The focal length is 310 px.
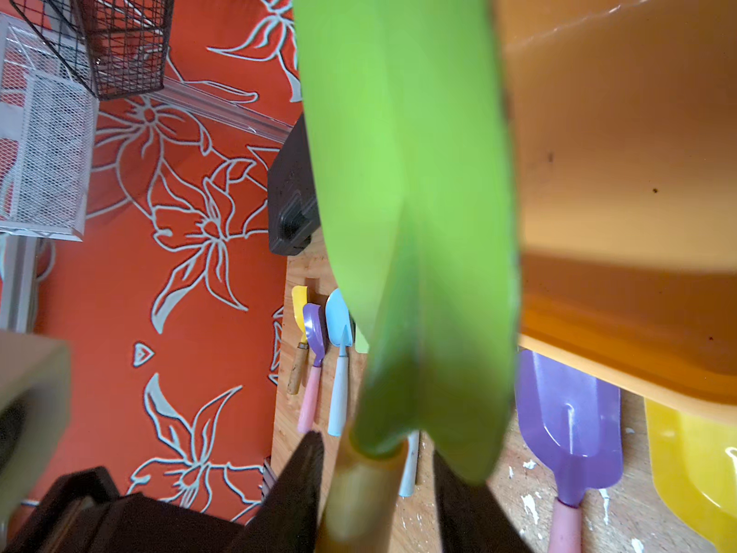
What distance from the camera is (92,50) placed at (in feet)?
1.488

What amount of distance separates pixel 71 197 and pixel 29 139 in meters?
0.092

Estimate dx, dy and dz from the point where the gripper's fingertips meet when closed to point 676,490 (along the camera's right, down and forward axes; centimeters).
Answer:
(17.7, 6.8, 8.1)

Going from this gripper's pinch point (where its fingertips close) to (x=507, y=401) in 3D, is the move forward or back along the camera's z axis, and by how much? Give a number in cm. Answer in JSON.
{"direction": "back", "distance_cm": 3.1}

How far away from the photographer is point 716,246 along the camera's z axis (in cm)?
17.3

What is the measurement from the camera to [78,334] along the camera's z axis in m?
0.570

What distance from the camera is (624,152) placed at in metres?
0.211

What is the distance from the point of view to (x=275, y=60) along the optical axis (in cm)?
53.9

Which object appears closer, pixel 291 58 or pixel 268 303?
pixel 291 58

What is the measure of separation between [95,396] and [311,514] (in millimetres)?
710

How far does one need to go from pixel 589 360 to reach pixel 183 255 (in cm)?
70.9

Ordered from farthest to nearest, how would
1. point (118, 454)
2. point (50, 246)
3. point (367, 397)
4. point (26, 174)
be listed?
point (118, 454), point (50, 246), point (26, 174), point (367, 397)

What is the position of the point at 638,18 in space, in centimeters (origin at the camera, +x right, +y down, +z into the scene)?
(19.2, -17.0, 20.8)

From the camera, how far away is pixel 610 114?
220mm

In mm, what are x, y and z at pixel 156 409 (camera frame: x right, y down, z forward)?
(-419, 246, 635)

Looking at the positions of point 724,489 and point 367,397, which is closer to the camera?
point 367,397

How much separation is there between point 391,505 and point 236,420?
0.745m

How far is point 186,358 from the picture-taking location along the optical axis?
2.175ft

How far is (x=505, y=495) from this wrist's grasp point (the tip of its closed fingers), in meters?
0.245

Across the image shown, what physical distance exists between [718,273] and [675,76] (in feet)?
0.398

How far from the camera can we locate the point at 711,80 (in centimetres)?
17.8

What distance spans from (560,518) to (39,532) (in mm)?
279

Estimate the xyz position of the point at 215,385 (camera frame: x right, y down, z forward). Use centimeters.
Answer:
(-33.3, 22.1, 69.4)

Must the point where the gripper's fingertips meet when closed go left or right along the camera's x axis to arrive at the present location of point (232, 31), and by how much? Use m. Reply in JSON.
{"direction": "left", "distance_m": 0.216}

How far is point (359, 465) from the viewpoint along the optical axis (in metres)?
0.081

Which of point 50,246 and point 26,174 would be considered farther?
point 50,246

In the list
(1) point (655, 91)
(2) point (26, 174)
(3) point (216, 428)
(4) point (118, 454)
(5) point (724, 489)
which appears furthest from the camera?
(3) point (216, 428)
